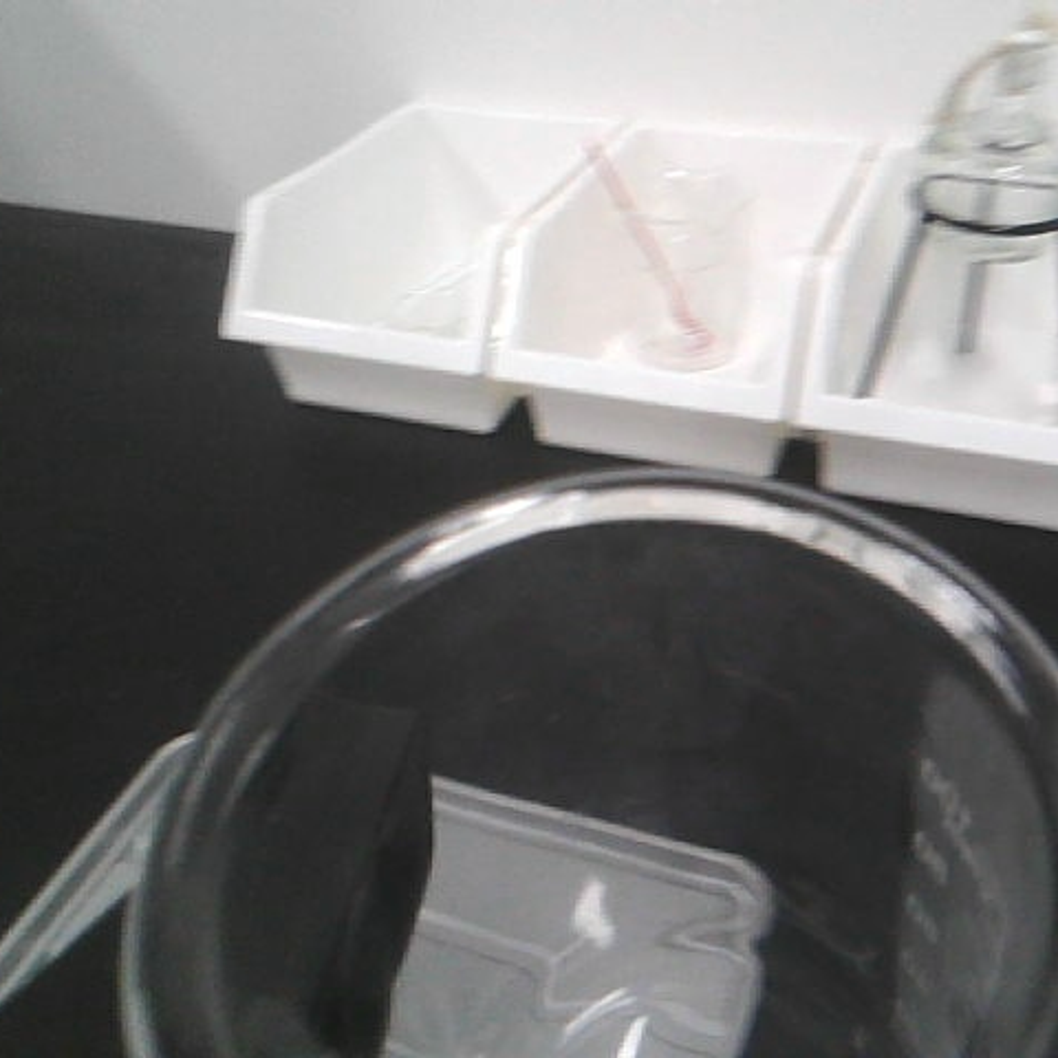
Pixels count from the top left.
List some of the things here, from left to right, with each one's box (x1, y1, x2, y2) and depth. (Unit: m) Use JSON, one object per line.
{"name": "white storage bin", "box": [223, 104, 608, 432], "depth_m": 0.690}
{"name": "white storage bin", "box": [494, 128, 871, 474], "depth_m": 0.643}

